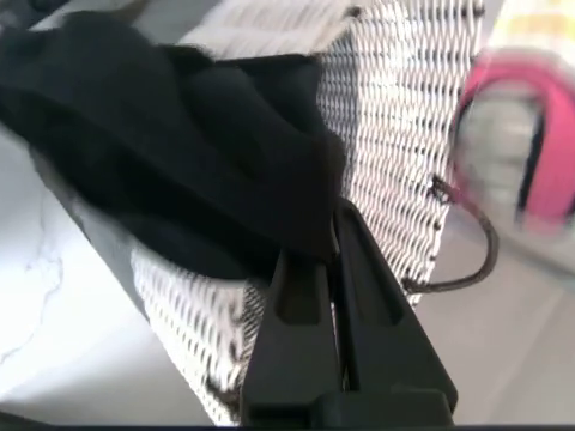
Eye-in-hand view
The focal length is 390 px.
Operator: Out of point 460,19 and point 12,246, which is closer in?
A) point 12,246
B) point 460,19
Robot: B) point 460,19
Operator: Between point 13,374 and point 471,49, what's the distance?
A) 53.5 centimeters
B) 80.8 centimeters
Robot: B) 80.8 centimeters
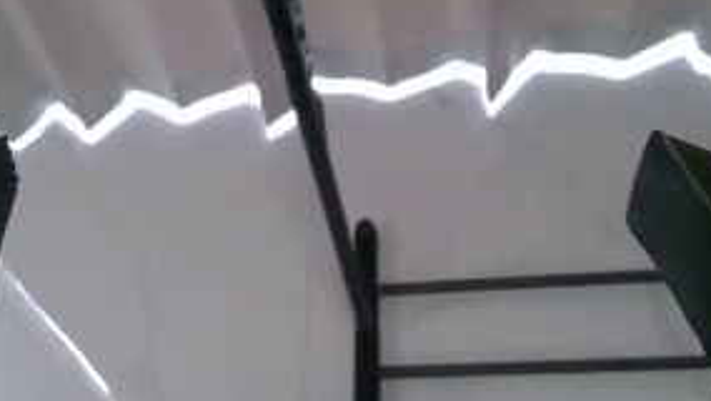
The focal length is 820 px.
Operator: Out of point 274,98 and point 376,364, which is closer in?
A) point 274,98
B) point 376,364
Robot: B) point 376,364
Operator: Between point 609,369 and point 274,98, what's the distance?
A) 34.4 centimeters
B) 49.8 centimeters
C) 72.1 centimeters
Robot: C) 72.1 centimeters
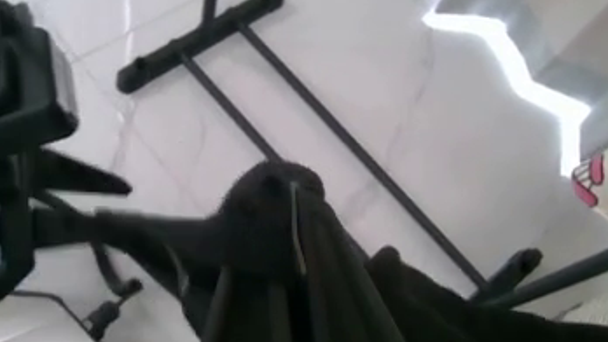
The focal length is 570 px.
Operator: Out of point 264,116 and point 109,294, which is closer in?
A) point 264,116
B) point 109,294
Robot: B) point 109,294
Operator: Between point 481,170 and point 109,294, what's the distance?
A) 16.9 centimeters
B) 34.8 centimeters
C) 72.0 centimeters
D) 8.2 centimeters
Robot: C) 72.0 centimeters
